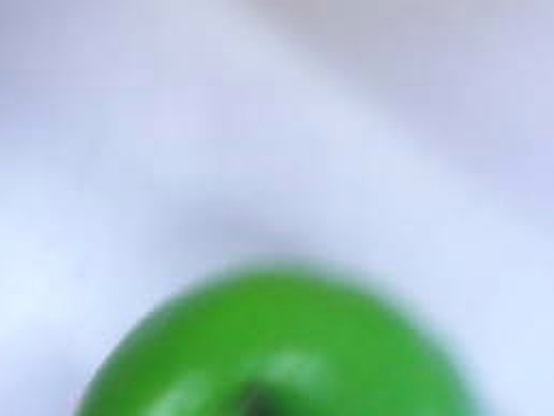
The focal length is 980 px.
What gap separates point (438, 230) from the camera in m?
0.240

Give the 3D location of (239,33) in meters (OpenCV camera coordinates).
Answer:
(-0.010, -0.045, 0.255)

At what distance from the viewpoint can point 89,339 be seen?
0.236 meters

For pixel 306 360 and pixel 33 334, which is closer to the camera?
pixel 306 360

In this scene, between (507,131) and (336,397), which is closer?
(336,397)

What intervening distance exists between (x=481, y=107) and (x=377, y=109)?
0.027 meters

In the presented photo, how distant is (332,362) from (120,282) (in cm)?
8.7

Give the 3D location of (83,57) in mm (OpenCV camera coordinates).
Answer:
(-49, -39, 255)

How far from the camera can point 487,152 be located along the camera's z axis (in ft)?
0.802

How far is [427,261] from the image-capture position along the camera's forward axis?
23.8 centimetres

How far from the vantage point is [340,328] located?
170 millimetres

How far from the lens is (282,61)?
253 millimetres

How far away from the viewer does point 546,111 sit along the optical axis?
247 millimetres

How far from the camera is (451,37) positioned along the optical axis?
0.253 meters

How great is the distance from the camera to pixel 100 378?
182 millimetres

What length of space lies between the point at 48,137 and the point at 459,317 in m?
0.111

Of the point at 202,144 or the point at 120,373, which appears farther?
the point at 202,144

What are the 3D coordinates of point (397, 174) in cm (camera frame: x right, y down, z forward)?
(3.0, -0.8, 24.4)

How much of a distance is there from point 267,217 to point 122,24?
64 mm
